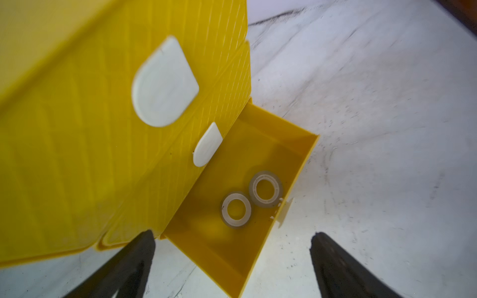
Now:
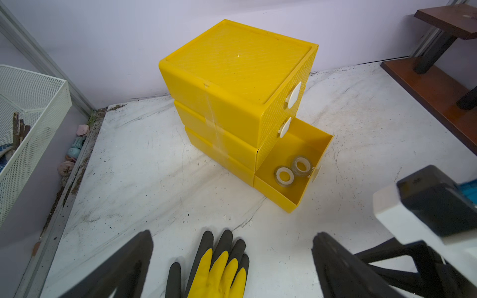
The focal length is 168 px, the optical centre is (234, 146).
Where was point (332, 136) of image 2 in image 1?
[316, 135]
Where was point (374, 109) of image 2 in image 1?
[397, 65]
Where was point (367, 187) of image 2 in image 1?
[379, 218]
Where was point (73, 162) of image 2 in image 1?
out of view
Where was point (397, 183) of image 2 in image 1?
moved
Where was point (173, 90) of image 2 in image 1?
out of view
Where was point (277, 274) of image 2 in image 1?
out of view
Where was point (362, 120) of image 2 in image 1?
[375, 88]
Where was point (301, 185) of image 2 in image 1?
[265, 222]
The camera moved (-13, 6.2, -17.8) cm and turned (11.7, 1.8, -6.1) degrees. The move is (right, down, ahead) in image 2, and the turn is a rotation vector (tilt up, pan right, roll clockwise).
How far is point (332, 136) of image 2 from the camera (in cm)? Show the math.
Same point in image 1: (316, 135)
Lens distortion: small
With the camera's turn undone = (316, 135) rotated by (-11.7, -1.8, 6.1) degrees = (309, 178)
Shift in y = 178 − 136 = 42 px
Pixels from centre = 178 − 146 = 32 px
Depth = (focal length × move down − pixels from centre × move ahead) ÷ shift = (168 × 6.2 − 32 × (-17.8)) ÷ 42 = (1041.6 − (-569.6)) ÷ 42 = 1611.2 ÷ 42 = 38.4 cm
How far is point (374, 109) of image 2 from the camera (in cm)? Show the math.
Same point in image 1: (397, 65)
Lens distortion: small
With the camera's turn undone = (397, 65) rotated by (-11.7, -1.8, 6.1) degrees = (383, 121)
Shift in y = 121 − 109 = 12 px
Pixels from centre = 121 − 146 = -25 px
Depth = (focal length × move down − pixels from centre × move ahead) ÷ shift = (168 × 6.2 − (-25) × (-17.8)) ÷ 12 = (1041.6 − 445) ÷ 12 = 596.6 ÷ 12 = 49.7 cm
